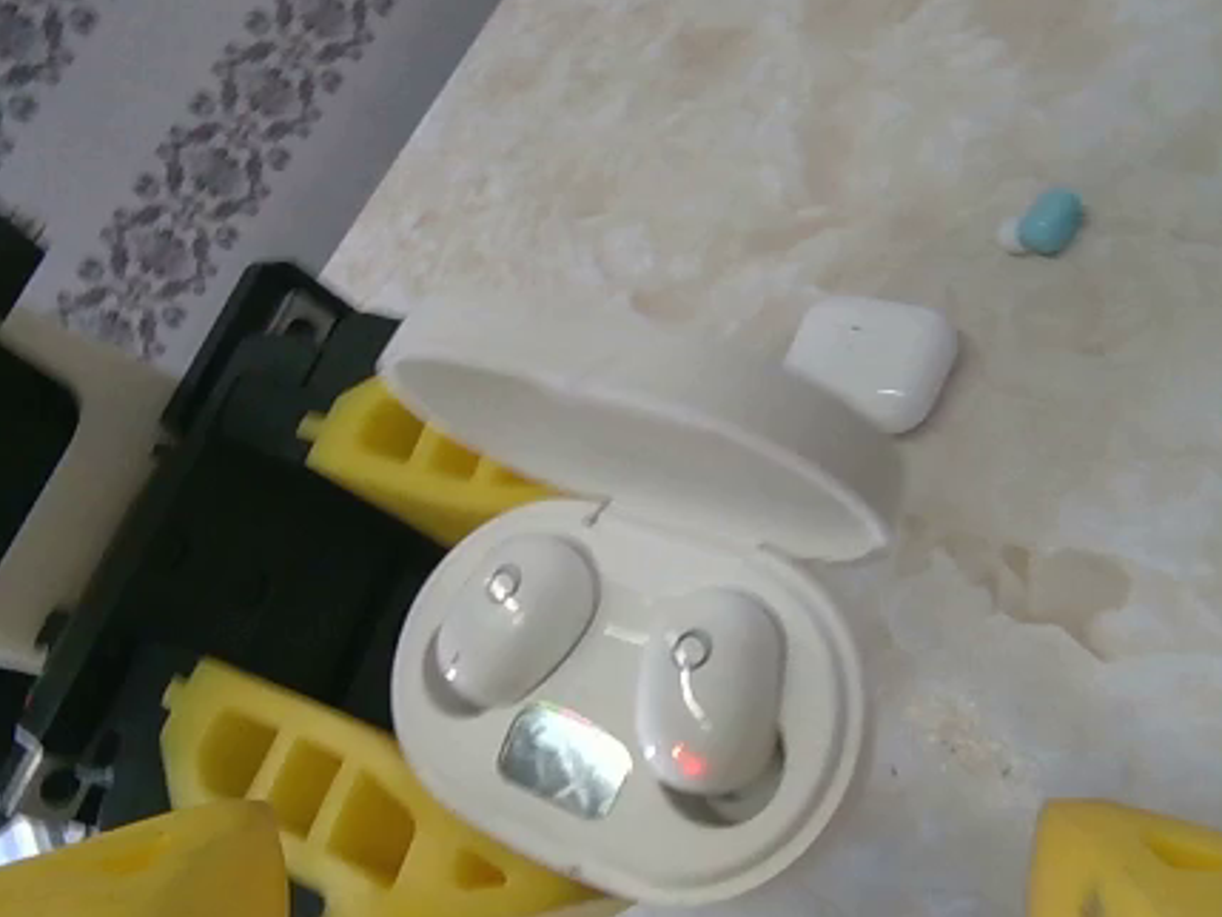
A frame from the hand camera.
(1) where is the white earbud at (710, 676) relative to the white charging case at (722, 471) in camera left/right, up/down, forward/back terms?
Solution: Left 0.001m, then down 0.021m, then forward 0.004m.
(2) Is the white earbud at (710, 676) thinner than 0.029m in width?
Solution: Yes.
